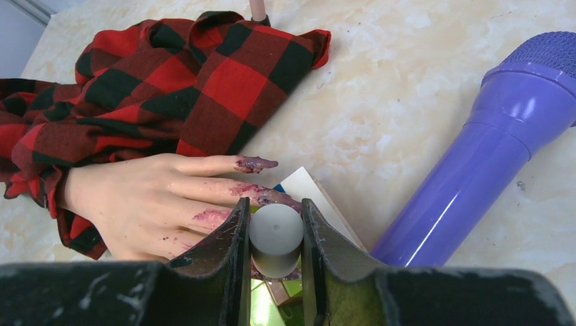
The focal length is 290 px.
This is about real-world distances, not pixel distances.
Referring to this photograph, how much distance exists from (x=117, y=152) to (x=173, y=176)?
79 mm

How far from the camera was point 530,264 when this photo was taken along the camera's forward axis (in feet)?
0.50

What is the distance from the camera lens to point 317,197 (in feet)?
0.58

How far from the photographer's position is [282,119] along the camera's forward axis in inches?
9.99

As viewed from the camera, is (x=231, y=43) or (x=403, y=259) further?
(x=231, y=43)

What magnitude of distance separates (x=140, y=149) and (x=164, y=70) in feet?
0.23

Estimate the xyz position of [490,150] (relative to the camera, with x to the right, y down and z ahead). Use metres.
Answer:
(0.101, -0.007, 0.145)

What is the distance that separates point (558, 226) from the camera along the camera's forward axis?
15.2 centimetres

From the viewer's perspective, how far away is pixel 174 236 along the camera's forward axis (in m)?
0.18

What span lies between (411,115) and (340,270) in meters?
0.20

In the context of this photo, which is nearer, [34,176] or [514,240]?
[514,240]

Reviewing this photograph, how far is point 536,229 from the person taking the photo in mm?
156

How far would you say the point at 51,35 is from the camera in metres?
0.56

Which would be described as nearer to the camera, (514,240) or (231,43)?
(514,240)

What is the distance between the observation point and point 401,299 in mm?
32

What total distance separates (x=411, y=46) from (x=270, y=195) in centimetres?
16.4

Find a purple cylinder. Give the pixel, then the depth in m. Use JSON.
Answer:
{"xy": [475, 176], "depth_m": 0.144}

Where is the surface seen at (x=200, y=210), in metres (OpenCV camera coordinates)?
(-0.052, 0.027, 0.174)

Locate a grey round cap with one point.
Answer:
[276,234]
